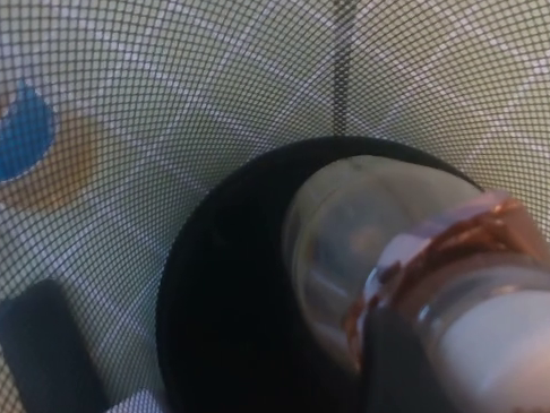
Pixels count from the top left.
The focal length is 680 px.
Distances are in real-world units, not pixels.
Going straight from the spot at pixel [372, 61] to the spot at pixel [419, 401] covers 34.0 cm.
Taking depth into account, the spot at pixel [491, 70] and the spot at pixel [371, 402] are 34.5 cm apart.
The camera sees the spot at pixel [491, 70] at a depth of 39.4 cm.
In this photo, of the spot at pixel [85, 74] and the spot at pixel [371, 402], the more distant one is the spot at pixel [85, 74].
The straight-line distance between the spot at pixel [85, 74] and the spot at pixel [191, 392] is 19.9 cm.
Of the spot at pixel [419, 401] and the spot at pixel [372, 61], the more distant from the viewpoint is the spot at pixel [372, 61].
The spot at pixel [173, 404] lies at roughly 33.5 cm from the camera.
